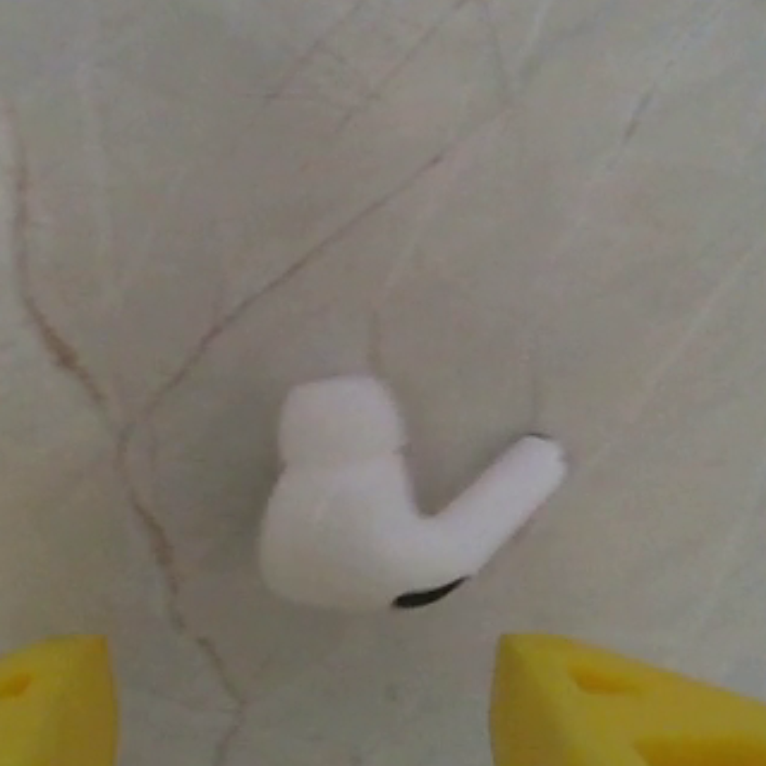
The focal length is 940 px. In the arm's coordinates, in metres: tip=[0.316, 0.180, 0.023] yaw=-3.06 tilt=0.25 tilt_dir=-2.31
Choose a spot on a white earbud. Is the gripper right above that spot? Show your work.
White earbud: at (350, 542)
Going straight down, the gripper lands at: (283, 619)
Error right in the image ≈ 0.006 m
Error up in the image ≈ 0.014 m
Image right, in the arm's axes = (cos(yaw), sin(yaw)) = (cos(-3.06), sin(-3.06)) = (-0.997, -0.082)
Image up, in the arm's axes = (-sin(yaw), cos(yaw)) = (0.082, -0.997)
Move = error right × image right + error up × image up = 0.006 × (-0.997, -0.082) + 0.014 × (0.082, -0.997) = (-0.005, -0.014) m
New position = tip + move = (0.316, 0.180) + (-0.005, -0.014) = (0.311, 0.166) m
Length of the move = √((-0.005)² + (-0.014)²) = 0.015 m
Lined up (within 0.02 m)? 0.015 < 0.02, so yes
